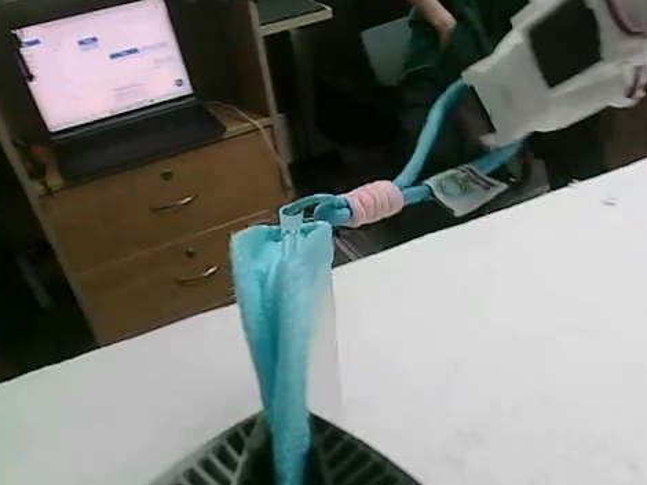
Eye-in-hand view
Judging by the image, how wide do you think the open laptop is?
0.33 m

